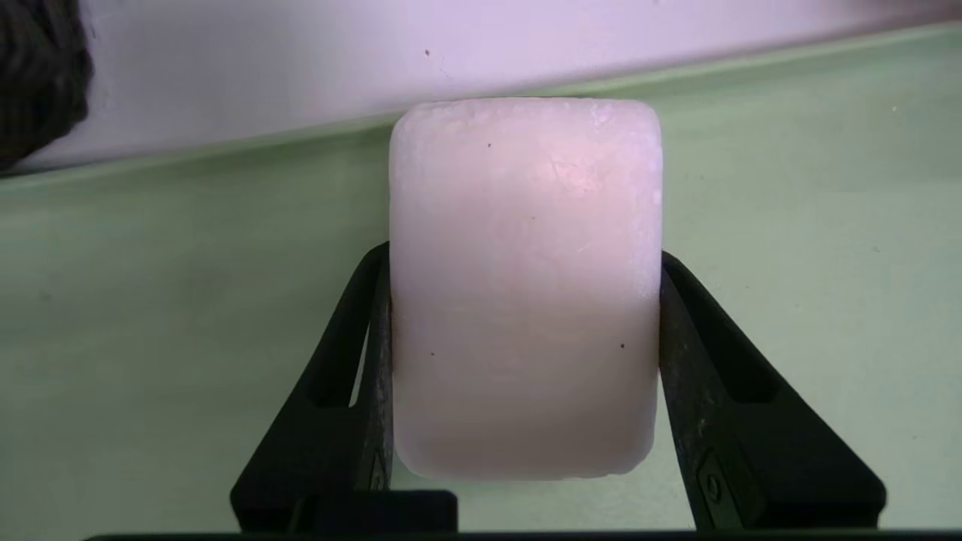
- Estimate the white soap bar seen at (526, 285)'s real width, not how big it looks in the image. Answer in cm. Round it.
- 6cm
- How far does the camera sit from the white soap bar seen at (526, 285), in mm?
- 113mm
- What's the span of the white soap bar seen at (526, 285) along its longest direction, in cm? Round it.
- 9cm
